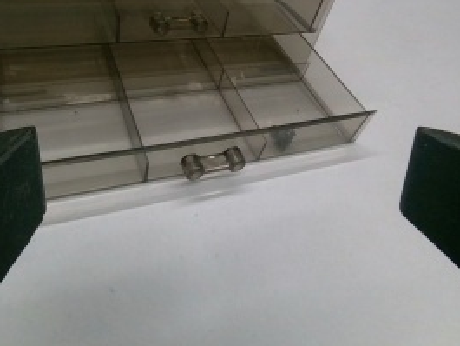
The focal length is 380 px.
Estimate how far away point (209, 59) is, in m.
0.30
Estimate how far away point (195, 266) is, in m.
0.18
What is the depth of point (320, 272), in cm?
19.1
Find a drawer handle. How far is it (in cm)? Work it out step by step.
Location: (209, 162)
Opposite edges: (183, 169), (241, 156)
Apparent span = sqrt((241 - 183)**2 + (169 - 156)**2) = 59 px
Real span ~ 3.3 cm
Distance from the camera = focal length * real span / apparent span = 380 * 3.3 / 59 = 21.3 cm
